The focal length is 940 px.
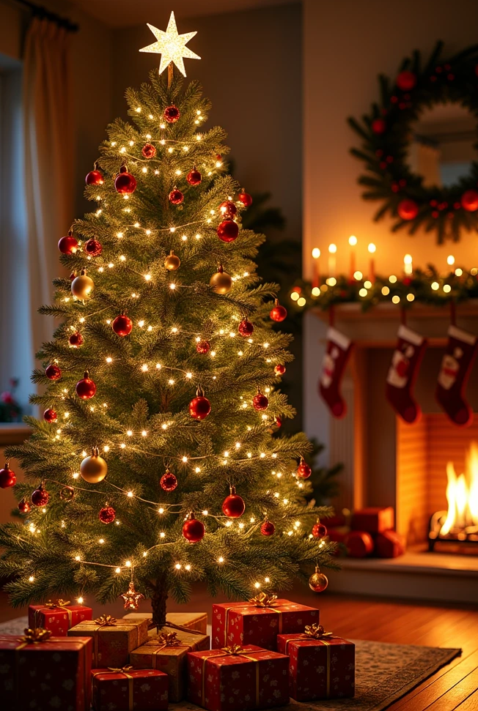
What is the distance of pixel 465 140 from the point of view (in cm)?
481

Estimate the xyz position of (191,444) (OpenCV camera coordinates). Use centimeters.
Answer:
(-16, 29, 309)

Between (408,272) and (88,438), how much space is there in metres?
2.43

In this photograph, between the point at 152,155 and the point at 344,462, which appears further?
the point at 344,462

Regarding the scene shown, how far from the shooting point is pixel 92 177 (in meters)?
3.17

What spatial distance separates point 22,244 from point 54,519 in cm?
270

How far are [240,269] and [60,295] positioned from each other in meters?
0.62

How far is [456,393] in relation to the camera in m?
4.61

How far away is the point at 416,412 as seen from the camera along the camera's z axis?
4.72 metres

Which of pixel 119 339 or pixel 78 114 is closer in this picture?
pixel 119 339

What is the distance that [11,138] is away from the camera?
5.48m

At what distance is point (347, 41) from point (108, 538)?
3.26 meters

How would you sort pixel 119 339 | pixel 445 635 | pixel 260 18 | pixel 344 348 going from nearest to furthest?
pixel 119 339 < pixel 445 635 < pixel 344 348 < pixel 260 18

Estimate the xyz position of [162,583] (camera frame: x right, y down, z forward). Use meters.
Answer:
(-0.26, 0.77, 3.16)

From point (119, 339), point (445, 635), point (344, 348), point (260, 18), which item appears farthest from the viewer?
point (260, 18)

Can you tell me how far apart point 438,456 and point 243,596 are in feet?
8.75

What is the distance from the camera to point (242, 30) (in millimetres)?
5837

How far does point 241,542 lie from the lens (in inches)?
119

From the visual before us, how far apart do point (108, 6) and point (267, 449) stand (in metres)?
3.68

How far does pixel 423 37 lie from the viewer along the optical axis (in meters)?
4.93

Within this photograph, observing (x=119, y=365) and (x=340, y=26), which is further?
(x=340, y=26)

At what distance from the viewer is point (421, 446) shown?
5.31m

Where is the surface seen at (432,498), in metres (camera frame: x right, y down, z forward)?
(1.09, 0.81, 5.34)
